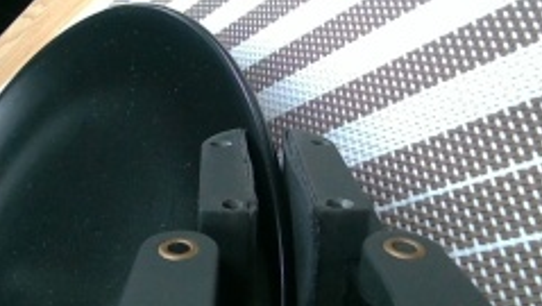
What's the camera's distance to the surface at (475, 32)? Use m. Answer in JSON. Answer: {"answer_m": 0.110}
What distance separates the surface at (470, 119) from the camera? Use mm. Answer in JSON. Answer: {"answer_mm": 104}
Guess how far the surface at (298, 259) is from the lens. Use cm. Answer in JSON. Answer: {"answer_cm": 8.4}
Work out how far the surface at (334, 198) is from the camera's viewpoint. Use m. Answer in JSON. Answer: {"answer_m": 0.078}
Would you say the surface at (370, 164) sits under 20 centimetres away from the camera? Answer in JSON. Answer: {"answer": true}
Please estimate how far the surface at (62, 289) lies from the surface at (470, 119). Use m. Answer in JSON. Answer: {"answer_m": 0.139}
